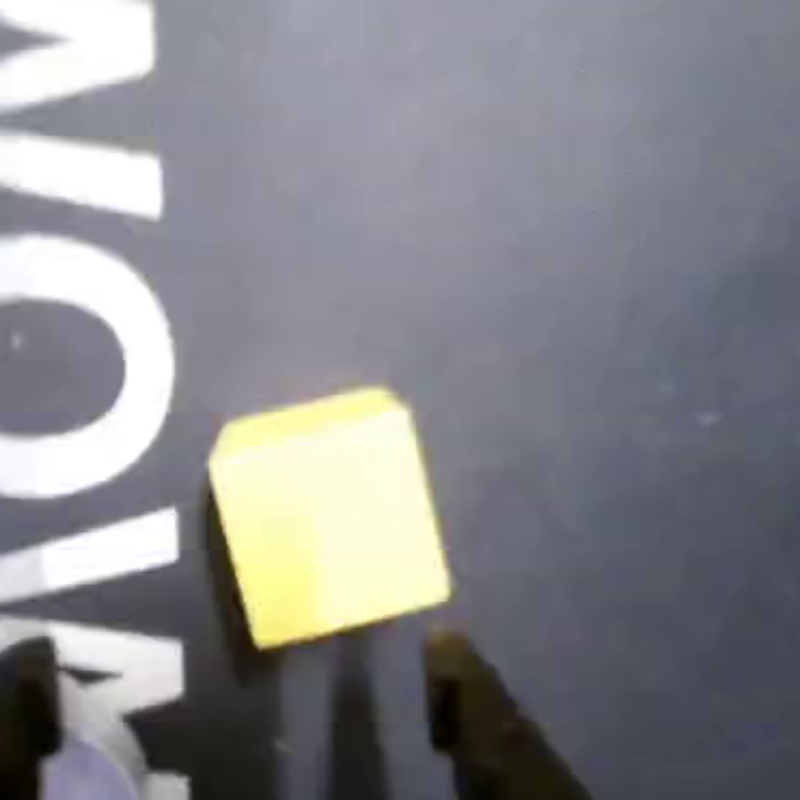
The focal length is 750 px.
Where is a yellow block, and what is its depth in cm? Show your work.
Position in the image: (322, 492)
Edges: (227, 540), (428, 491)
Apparent size = sqrt((428 - 227)**2 + (540 - 491)**2) = 207 px
Actual size ~ 2.9 cm
Depth = focal length * actual size / apparent size = 750 * 2.9 / 207 = 10.5 cm
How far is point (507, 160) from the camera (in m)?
0.124
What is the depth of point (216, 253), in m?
0.121
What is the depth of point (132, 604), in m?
0.130
